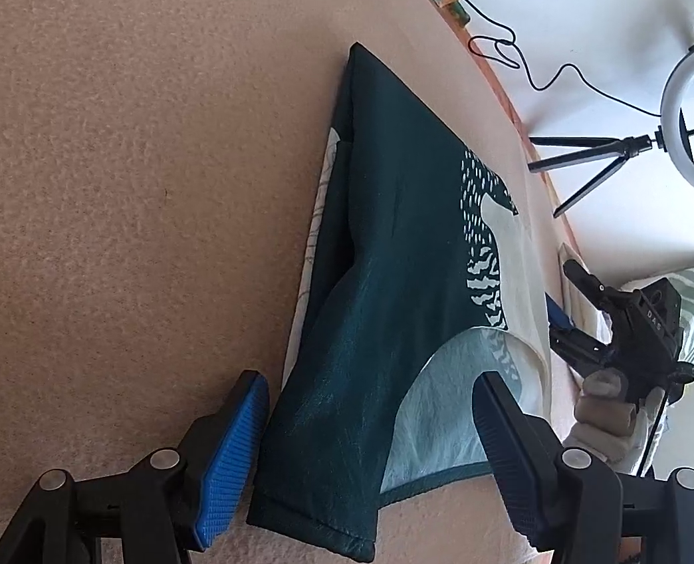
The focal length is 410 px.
Of the point at (496, 531) and the point at (60, 377), the one farther from the camera is the point at (496, 531).
From where the picture was taken, the point at (300, 493) is about 10.5 cm away.
A straight line from the point at (160, 172) to the point at (496, 531) would be 29.0 cm long.
The distance from the camera to the point at (442, 111) comes out to 29.7 cm.
